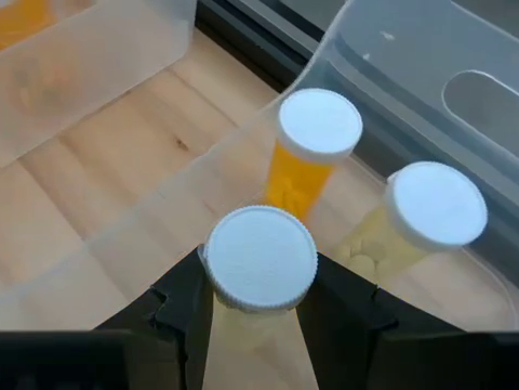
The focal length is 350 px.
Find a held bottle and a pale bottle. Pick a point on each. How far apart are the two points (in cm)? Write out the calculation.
Held bottle: pixel (261, 260), depth ~ 8.4 cm
Pale bottle: pixel (426, 211), depth ~ 9.0 cm
Difference in the image plane ~ 4.5 cm
Depth difference = 9.0 - 8.4 = 0.6 cm
Distance = sqrt(difference in the image plane**2 + depth difference**2) = sqrt(4.5**2 + 0.6**2) = 4.5 cm
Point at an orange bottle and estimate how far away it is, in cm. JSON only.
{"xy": [314, 146], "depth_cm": 10.2}
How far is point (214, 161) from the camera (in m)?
0.177
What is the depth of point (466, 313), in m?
0.151
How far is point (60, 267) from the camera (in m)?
0.150
